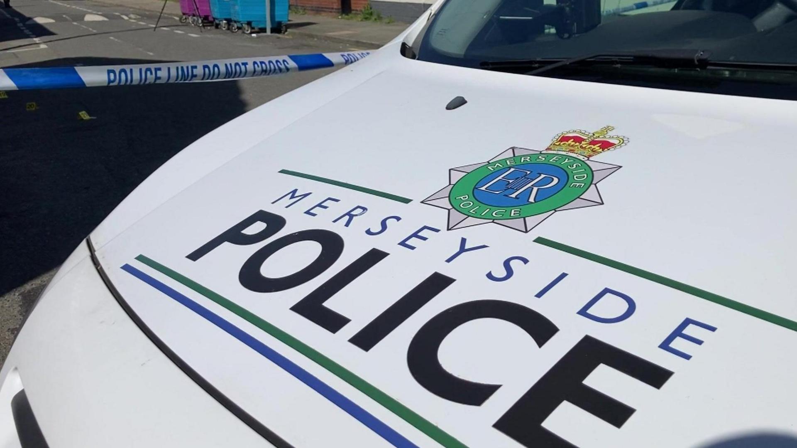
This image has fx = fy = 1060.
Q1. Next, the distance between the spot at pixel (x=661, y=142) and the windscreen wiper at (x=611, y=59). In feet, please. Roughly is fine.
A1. approximately 1 ft

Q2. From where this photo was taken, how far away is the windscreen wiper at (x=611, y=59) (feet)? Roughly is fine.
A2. approximately 6 ft

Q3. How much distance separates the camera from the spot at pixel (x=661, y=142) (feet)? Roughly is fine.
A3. approximately 5 ft

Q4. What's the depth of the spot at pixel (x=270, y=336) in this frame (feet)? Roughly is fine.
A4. approximately 5 ft

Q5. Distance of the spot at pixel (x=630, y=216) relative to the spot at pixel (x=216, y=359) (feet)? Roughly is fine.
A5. approximately 2 ft

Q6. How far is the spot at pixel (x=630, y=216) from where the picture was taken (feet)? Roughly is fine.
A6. approximately 5 ft

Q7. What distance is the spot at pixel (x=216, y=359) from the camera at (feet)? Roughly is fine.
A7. approximately 5 ft

